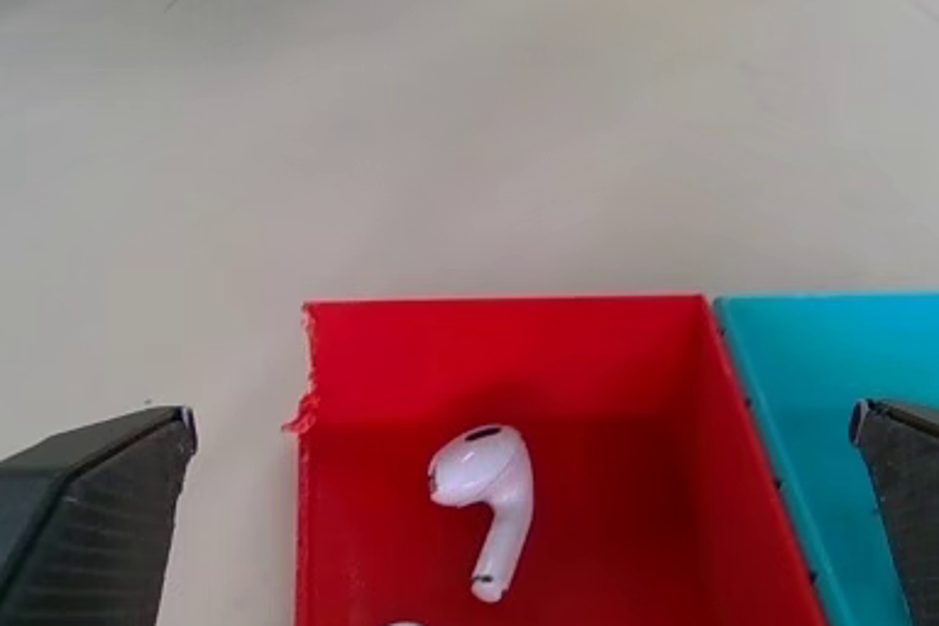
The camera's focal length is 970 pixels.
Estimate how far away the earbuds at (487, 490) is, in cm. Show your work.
Physical span ≈ 2.6 cm
Edges: (463, 436), (517, 559)
Apparent span = √((517 − 463)² + (559 − 436)²) = 134 px
Distance = focal length × physical span / apparent span = 970 × 2.6 / 134 = 18.8 cm
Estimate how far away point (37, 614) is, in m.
0.067
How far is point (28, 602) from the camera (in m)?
0.065
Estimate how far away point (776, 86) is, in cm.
31.0
